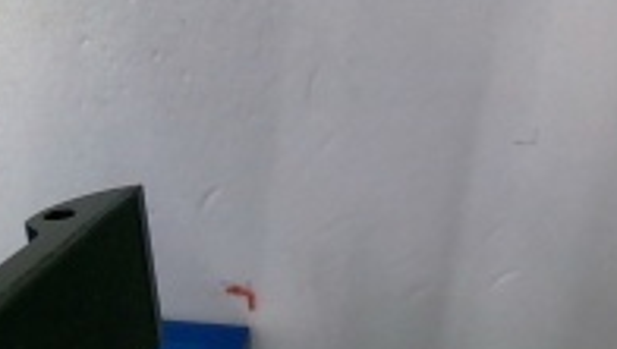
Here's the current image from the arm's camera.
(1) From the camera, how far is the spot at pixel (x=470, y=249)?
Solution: about 0.21 m
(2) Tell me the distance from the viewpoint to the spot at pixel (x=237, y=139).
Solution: about 0.21 m
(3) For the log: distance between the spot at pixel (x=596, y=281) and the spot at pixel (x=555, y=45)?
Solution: about 0.08 m
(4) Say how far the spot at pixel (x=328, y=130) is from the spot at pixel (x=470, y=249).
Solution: about 0.06 m
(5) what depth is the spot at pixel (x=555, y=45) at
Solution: about 0.19 m
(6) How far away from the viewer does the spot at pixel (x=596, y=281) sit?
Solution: about 0.21 m
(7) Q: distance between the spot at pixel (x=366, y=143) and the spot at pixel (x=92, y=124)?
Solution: about 0.08 m
